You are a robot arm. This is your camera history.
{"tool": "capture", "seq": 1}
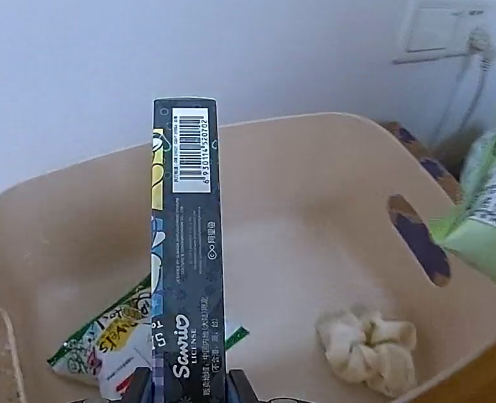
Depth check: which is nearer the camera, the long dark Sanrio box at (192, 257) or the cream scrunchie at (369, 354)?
the long dark Sanrio box

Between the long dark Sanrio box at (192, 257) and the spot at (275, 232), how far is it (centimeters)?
25.4 centimeters

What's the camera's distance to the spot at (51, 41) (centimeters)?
29.5 centimeters

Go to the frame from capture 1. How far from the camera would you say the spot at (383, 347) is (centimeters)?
31.3 centimeters

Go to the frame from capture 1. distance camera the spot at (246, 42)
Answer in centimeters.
33.8 centimeters

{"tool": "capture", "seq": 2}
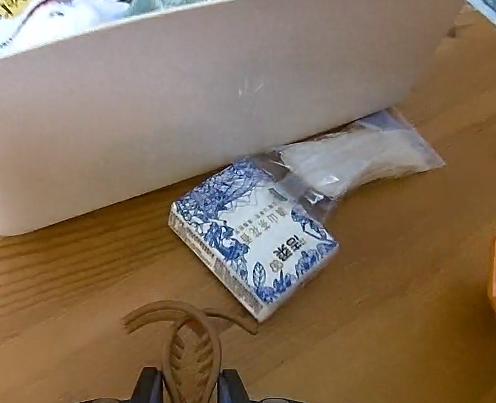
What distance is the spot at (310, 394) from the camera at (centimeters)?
18.8 centimeters

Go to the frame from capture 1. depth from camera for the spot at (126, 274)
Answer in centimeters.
34.6 centimeters

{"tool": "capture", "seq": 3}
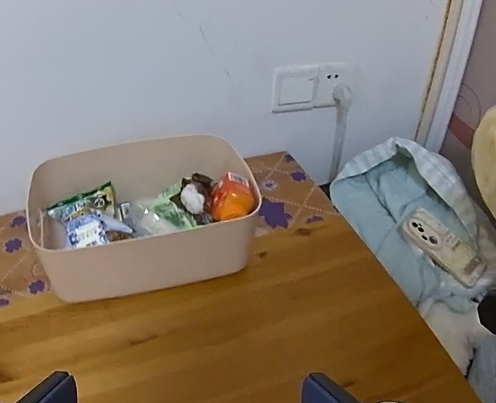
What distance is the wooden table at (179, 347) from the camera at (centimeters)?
58.4 centimeters

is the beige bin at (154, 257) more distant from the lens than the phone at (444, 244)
no

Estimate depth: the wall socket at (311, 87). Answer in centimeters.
87.2 centimeters

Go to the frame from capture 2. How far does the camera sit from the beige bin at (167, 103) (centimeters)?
16.0 centimeters

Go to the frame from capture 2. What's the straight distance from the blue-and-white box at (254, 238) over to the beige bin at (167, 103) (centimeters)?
6.7 centimeters

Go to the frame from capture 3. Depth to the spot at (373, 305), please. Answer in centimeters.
65.1 centimeters

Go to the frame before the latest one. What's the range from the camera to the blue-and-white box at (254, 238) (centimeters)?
19.4 centimeters

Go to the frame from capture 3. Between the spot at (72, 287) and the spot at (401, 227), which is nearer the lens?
the spot at (72, 287)

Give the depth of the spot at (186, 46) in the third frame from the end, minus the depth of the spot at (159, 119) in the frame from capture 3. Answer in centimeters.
-45.1 centimeters

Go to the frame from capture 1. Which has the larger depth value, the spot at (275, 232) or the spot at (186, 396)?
the spot at (275, 232)

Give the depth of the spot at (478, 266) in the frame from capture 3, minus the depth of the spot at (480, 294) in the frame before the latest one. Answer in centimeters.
56.3 centimeters

